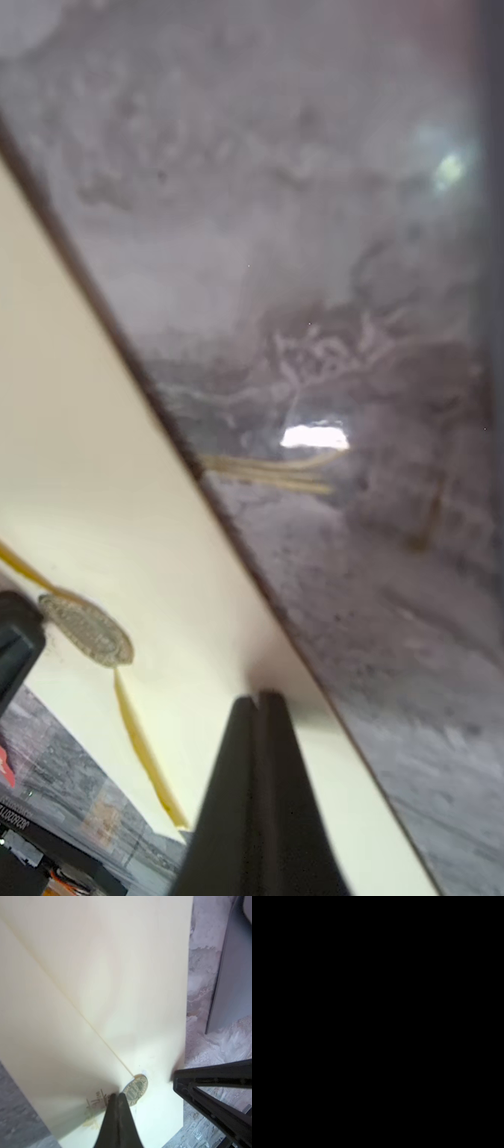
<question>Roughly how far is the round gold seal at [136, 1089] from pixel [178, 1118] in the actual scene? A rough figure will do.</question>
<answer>About 0.10 meters.</answer>
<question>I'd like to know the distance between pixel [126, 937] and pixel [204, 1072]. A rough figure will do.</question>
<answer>About 0.10 meters.</answer>
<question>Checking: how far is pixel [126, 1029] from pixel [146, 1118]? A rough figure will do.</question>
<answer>About 0.09 meters.</answer>
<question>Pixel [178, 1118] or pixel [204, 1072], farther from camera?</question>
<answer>Pixel [178, 1118].</answer>
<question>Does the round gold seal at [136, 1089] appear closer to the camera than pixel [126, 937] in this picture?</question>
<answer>No.</answer>
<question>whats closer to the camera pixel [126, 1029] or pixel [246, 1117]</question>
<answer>Pixel [126, 1029].</answer>
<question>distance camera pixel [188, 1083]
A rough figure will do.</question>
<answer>About 0.12 meters.</answer>
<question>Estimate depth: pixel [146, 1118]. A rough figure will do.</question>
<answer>About 0.13 meters.</answer>
